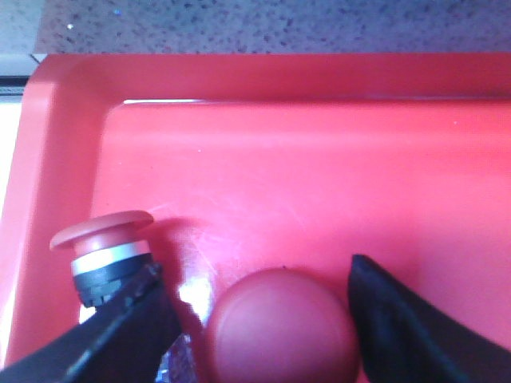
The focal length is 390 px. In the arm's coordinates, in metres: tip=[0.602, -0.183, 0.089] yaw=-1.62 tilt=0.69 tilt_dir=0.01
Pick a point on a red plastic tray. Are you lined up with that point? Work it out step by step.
Red plastic tray: pixel (302, 163)
Spot straight below the gripper: (263, 290)
Gap right in the picture ~ 0.017 m
Gap up in the picture ~ 0.061 m
Picture right, in the arm's axes = (cos(yaw), sin(yaw)) = (cos(-1.62), sin(-1.62)) = (-0.049, -0.999)
Picture up, in the arm's axes = (-sin(yaw), cos(yaw)) = (0.999, -0.049)
Move = gap right * picture right + gap up * picture up = 0.017 * (-0.049, -0.999) + 0.061 * (0.999, -0.049) = (0.060, -0.020) m
New position = tip + move = (0.602, -0.183) + (0.060, -0.020) = (0.662, -0.203) m
Length of the move = sqrt(0.060**2 + (-0.020)**2) = 0.063 m
Lined up (within 0.02 m)? 0.063 >= 0.02, so no
